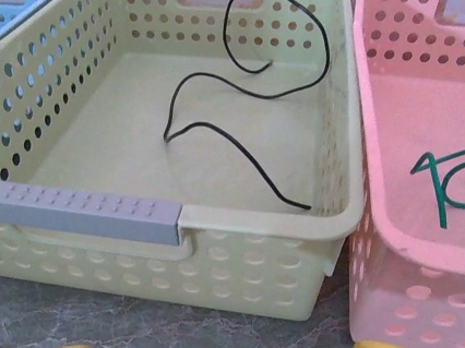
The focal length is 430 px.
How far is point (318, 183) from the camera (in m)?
0.272
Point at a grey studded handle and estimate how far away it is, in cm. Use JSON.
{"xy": [131, 218], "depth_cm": 15.2}
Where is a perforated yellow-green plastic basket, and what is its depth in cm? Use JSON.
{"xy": [38, 167], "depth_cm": 29.4}
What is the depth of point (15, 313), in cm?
22.0
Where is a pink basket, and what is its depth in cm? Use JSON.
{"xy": [446, 87], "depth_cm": 35.8}
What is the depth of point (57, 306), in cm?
22.2
